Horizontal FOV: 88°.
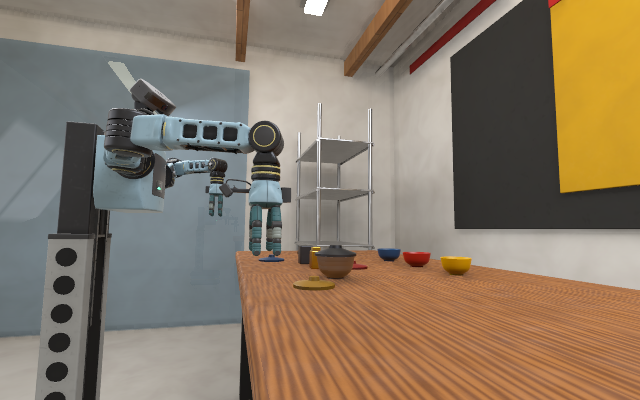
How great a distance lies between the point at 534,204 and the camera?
2.033 metres

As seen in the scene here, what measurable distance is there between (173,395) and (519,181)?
245.5cm

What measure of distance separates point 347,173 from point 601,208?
7.780ft

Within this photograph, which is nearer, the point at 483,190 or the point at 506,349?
the point at 506,349

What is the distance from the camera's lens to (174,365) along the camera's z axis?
2.245 m

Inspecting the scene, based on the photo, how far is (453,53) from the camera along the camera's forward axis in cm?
289.6

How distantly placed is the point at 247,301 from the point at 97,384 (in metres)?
0.953

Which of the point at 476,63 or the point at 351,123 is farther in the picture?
the point at 351,123

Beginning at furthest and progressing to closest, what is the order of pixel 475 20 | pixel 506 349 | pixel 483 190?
pixel 475 20, pixel 483 190, pixel 506 349

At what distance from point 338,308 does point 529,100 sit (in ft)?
7.135

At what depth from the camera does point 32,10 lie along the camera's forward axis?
9.918 feet

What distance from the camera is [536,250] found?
6.701 ft

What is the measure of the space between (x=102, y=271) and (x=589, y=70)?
2.423 m

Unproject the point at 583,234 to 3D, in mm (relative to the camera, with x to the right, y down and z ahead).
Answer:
(1415, 185, 1773)

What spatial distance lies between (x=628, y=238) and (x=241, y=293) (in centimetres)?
184.3

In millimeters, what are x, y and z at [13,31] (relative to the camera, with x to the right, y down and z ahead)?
(-2796, -1537, 3012)

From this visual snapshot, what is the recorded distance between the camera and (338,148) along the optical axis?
2.927m

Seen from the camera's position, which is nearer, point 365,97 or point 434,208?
point 434,208

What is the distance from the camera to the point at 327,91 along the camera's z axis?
3.754 m

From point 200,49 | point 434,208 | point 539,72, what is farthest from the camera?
point 200,49

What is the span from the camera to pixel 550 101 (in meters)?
1.953

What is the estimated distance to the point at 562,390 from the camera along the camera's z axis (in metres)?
0.272

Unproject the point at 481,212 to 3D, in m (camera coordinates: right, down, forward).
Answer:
(1.205, 0.093, 2.464)
